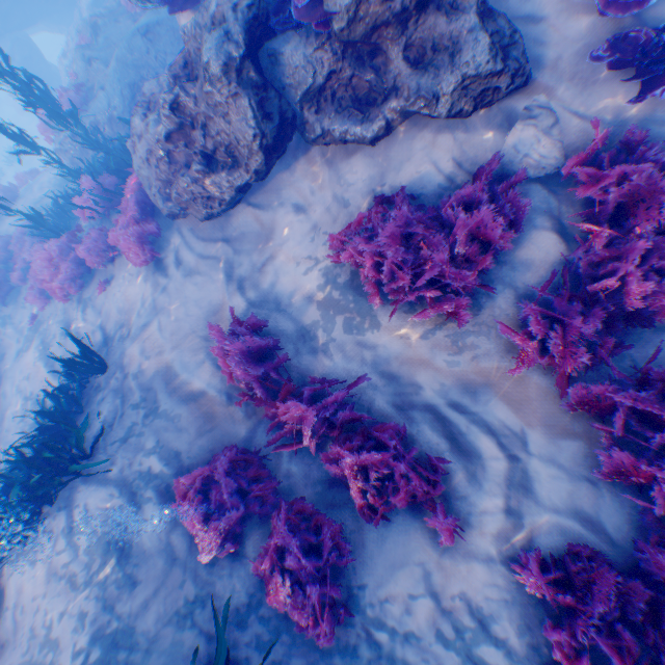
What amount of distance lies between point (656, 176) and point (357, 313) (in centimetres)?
364

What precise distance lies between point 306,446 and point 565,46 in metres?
6.37

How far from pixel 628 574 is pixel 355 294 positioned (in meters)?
4.20

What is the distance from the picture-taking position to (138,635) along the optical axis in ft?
13.1

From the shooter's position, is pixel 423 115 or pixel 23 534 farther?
pixel 23 534

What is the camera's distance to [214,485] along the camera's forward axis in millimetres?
4453

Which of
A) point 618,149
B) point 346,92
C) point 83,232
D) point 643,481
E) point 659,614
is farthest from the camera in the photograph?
point 83,232

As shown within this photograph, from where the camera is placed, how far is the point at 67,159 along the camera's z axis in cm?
1300

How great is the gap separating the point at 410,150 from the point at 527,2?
2.36m

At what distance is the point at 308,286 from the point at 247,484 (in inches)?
122

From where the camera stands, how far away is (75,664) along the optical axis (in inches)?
156

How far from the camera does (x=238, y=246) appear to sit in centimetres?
645

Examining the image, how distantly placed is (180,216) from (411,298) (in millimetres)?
5558

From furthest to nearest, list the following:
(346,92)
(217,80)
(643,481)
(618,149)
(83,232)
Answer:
(83,232)
(346,92)
(217,80)
(618,149)
(643,481)

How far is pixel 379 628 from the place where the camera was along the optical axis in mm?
3504

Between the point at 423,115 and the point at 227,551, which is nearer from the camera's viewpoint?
the point at 227,551

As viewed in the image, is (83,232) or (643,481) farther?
(83,232)

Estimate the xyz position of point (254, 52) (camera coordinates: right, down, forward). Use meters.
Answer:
(-1.17, -4.18, 4.96)

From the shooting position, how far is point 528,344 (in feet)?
12.9

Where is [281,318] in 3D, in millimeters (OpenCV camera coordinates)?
(-843, -230, 5449)

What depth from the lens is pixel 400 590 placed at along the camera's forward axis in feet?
11.8

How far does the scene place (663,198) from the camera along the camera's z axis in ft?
11.1

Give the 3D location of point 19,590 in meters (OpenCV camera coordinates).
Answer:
(-4.65, 3.83, 4.93)
